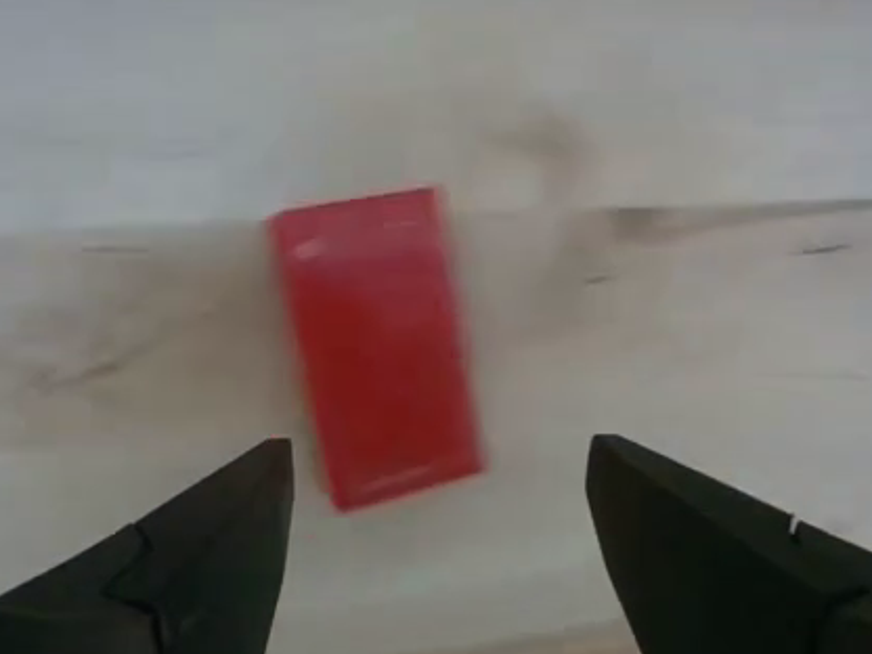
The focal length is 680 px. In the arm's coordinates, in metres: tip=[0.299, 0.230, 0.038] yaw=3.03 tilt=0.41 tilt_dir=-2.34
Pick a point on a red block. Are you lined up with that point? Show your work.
Red block: pixel (363, 256)
Spot straight below the gripper: (395, 434)
Error right in the image ~ -0.007 m
Error up in the image ~ 0.037 m
Image right, in the arm's axes = (cos(yaw), sin(yaw)) = (cos(3.03), sin(3.03)) = (-0.994, 0.111)
Image up, in the arm's axes = (-sin(yaw), cos(yaw)) = (-0.111, -0.994)
Move = error right * image right + error up * image up = -0.007 * (-0.994, 0.111) + 0.037 * (-0.111, -0.994) = (0.003, -0.038) m
Goal = tip + move = (0.299, 0.230) + (0.003, -0.038) = (0.302, 0.192) m
Length of the move = sqrt(0.003**2 + (-0.038)**2) = 0.038 m
Lined up (within 0.02 m)? 0.038 >= 0.02, so no
